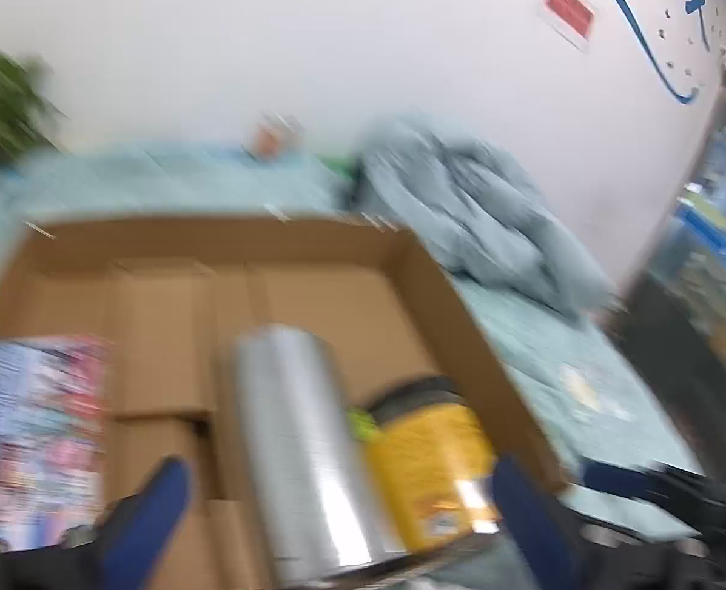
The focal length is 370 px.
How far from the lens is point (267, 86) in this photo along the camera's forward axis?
835mm

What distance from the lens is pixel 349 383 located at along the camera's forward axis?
34.5cm

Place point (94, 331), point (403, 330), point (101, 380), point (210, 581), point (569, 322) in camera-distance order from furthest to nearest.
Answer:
point (569, 322) → point (403, 330) → point (94, 331) → point (101, 380) → point (210, 581)

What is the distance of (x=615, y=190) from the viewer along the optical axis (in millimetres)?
1578

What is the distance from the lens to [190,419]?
0.814 ft

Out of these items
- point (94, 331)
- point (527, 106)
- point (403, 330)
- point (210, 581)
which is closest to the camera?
point (210, 581)

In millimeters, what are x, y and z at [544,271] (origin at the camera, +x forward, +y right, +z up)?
(605, 320, 49)

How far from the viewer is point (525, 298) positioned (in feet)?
2.106

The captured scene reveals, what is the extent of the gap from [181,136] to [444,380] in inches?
35.63

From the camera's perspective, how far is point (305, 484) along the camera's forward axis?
17.9cm

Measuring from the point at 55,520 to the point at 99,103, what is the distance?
0.946 metres

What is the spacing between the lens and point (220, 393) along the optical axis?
0.240 metres

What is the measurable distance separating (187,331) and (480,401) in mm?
269

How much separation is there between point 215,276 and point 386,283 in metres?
0.220

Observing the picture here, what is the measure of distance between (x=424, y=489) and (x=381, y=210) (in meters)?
0.456

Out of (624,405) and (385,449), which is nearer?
(385,449)

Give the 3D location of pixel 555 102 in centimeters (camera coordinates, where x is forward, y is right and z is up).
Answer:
(114.9, 73.3, 75.3)

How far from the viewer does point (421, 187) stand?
0.584 metres

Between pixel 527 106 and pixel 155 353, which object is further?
pixel 527 106

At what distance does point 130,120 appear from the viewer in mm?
738

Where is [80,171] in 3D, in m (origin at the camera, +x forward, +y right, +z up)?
(0.606, -0.593, 0.293)

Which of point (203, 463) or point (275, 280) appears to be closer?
point (203, 463)

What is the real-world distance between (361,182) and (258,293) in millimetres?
334
